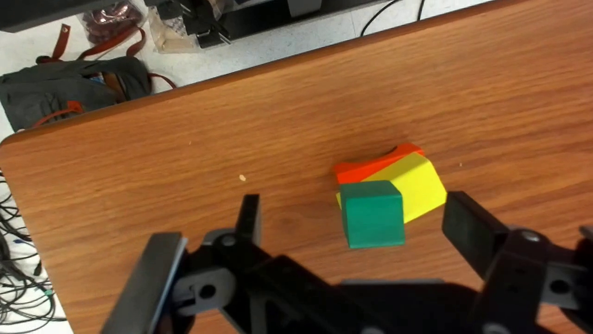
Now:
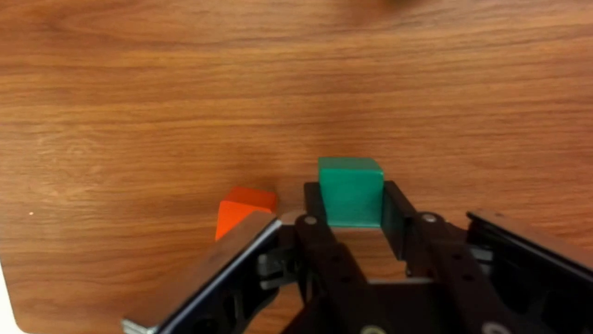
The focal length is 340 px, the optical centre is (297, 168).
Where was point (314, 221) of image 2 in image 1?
on the gripper
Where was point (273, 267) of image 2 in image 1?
on the gripper
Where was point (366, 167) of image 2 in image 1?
moved
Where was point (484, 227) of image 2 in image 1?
on the gripper
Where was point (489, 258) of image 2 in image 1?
on the gripper
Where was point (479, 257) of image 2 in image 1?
on the gripper
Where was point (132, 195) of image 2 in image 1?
out of view
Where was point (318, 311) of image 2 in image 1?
on the gripper
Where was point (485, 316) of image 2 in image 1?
on the gripper
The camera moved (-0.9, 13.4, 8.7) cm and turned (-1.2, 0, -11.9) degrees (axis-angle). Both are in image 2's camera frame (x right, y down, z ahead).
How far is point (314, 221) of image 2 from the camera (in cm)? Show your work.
Same point in image 1: it moves with the camera, so can't triangulate
Estimated depth ~ 12.6 cm
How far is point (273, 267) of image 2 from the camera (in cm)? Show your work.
Same point in image 1: it moves with the camera, so can't triangulate
Estimated depth ~ 11.7 cm
